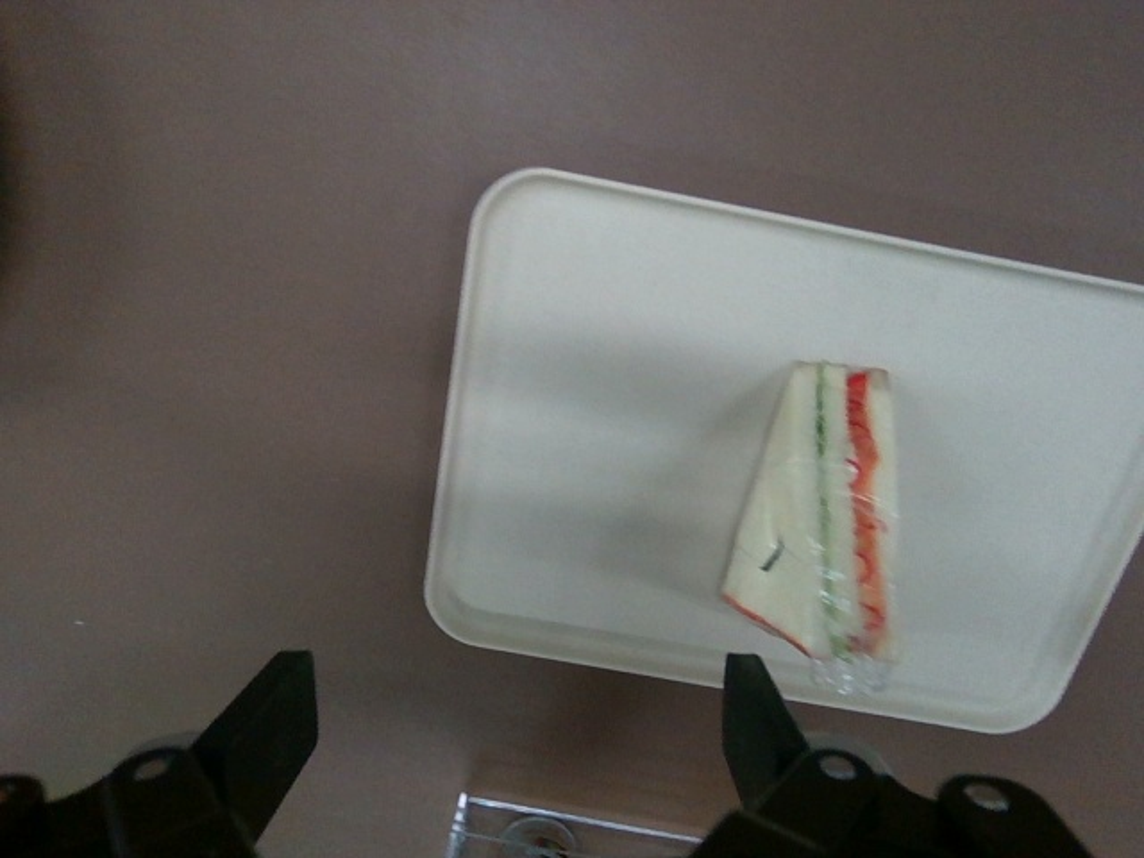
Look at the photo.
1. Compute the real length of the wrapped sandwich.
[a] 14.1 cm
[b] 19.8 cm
a
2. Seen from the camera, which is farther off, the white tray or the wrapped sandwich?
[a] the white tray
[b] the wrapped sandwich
a
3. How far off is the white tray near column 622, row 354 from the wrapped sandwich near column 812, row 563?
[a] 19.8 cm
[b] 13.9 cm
b
